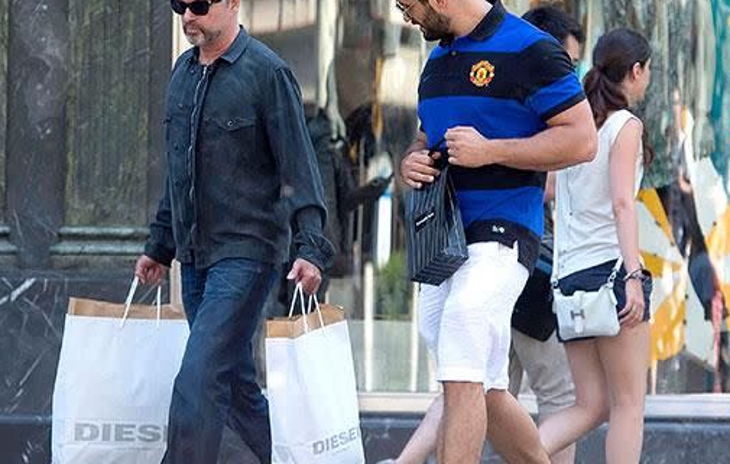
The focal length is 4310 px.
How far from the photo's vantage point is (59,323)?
1633cm

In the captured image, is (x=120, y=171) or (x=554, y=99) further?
(x=120, y=171)

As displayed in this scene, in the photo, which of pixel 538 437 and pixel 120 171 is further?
pixel 120 171

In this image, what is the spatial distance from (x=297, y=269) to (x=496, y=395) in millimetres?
725

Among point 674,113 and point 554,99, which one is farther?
point 674,113

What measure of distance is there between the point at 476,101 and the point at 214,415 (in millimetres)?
1264

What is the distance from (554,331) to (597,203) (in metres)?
0.85

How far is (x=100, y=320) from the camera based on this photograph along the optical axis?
13.3 m

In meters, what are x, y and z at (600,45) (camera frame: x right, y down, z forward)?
(0.80, -0.63, 14.58)

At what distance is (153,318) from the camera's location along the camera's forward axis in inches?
530

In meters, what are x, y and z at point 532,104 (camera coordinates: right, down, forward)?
(0.49, -0.37, 12.54)

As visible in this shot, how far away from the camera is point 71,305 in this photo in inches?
520

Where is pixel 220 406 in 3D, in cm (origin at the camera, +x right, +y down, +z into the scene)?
(-44, 53, 1301)

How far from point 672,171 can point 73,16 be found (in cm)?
310

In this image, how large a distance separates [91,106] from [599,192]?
2.82 m

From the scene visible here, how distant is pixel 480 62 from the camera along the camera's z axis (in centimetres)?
1258

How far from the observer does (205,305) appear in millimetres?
13094

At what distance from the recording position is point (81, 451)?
1330 centimetres

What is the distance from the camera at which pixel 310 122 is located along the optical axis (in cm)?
1745

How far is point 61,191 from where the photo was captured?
16.5m

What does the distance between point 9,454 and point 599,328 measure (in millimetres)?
3007
